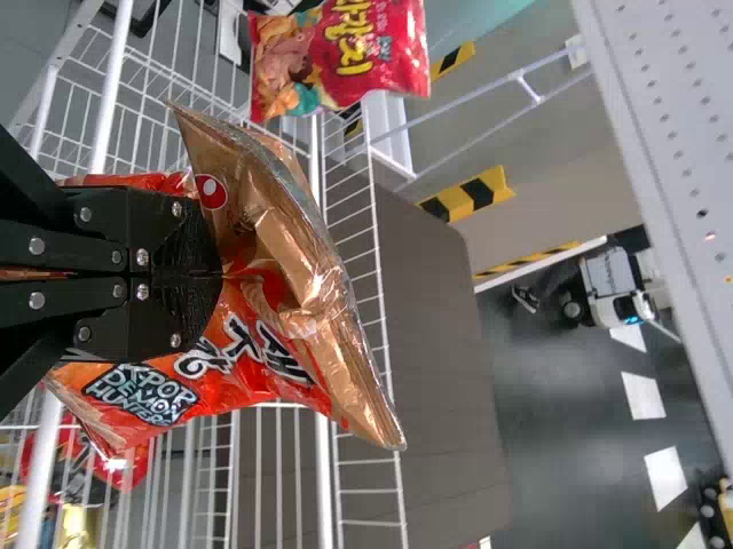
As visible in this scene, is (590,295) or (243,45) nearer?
(243,45)

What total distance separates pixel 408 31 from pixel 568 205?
1.39 meters

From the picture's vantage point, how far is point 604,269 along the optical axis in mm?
3899

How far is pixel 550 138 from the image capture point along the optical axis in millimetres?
1482

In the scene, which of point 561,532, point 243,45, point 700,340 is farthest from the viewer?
point 561,532

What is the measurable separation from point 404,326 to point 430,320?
10.2 cm

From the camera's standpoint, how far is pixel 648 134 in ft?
1.09

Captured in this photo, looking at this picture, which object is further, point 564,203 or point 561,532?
point 561,532

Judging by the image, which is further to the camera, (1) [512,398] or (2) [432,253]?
(1) [512,398]

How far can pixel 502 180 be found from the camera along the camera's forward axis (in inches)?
61.45

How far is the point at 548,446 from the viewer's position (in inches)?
124.87

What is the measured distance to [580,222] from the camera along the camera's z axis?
1842 mm

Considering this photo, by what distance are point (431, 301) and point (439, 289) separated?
5.7cm

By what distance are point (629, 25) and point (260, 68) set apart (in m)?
0.40

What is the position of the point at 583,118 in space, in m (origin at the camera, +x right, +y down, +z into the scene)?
(0.671, -0.489, 1.421)

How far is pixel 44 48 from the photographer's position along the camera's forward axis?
133.6 cm

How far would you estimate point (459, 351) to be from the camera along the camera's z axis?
108.7cm

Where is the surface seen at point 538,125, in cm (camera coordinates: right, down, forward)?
(56.6, -49.9, 152.1)

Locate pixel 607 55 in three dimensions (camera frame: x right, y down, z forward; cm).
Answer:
(19.3, -17.8, 36.6)

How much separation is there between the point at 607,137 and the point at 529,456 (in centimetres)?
230.1

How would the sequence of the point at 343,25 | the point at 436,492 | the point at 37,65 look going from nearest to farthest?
the point at 343,25
the point at 436,492
the point at 37,65

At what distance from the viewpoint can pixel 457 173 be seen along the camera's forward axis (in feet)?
5.60

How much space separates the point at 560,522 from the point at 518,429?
0.71 meters
